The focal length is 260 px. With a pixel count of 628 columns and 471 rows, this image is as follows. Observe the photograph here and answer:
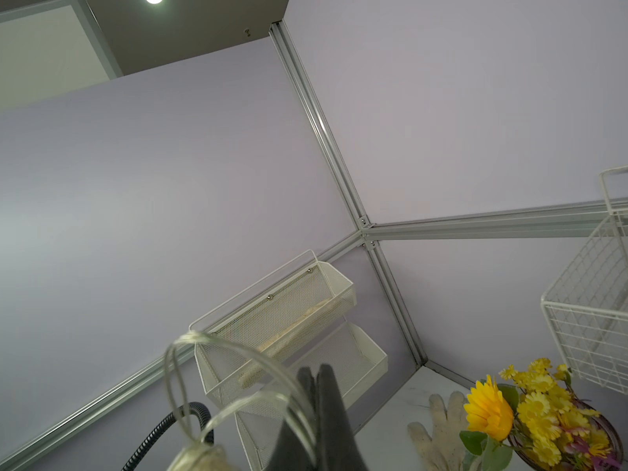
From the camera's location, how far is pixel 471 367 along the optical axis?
638 mm

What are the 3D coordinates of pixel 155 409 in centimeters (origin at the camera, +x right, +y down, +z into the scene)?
(-32.3, 33.1, 54.2)

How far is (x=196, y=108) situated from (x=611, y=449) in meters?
0.80

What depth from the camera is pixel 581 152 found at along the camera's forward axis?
297mm

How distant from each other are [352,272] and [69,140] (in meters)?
0.68

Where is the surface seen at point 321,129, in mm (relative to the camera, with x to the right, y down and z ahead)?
(20, -260, 689)

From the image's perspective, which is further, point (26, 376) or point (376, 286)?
point (376, 286)

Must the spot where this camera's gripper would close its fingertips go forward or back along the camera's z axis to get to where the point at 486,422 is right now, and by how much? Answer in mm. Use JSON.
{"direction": "forward", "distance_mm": 204}

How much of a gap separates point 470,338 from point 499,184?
359 millimetres

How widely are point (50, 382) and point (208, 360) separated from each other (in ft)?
0.90

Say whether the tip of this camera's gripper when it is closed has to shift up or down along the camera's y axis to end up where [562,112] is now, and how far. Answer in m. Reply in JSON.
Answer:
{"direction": "up", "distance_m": 0.178}

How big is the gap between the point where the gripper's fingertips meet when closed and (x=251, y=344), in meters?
0.55

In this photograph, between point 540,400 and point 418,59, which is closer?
point 540,400

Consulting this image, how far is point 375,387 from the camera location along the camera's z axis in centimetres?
73.5

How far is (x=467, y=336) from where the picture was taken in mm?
598

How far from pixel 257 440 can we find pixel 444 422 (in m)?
0.40

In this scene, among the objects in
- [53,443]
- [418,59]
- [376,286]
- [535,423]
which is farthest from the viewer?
[376,286]

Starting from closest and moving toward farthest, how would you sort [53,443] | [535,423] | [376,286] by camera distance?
[535,423] < [53,443] < [376,286]

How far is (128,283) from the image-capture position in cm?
53.8

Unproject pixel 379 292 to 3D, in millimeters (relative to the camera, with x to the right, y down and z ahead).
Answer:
(188, 152, 765)

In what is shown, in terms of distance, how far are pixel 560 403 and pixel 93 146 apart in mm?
810

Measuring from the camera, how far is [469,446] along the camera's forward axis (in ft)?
0.94

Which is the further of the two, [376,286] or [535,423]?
[376,286]

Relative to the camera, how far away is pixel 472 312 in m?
0.55

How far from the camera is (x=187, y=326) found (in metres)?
0.57

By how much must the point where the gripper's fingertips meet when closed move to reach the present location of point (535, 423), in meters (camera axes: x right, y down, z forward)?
(0.231, 0.133, 0.183)

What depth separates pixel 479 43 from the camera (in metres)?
0.33
